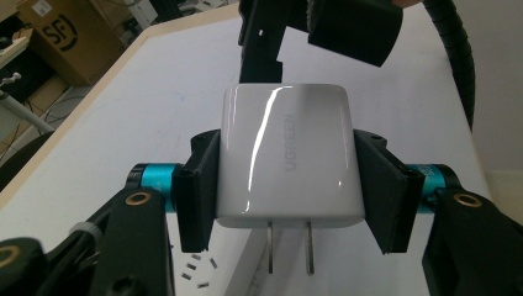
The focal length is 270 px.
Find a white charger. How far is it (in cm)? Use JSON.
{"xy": [289, 186], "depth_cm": 7.4}
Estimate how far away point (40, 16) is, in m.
1.87
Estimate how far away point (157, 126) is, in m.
0.34
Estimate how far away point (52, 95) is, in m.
2.18
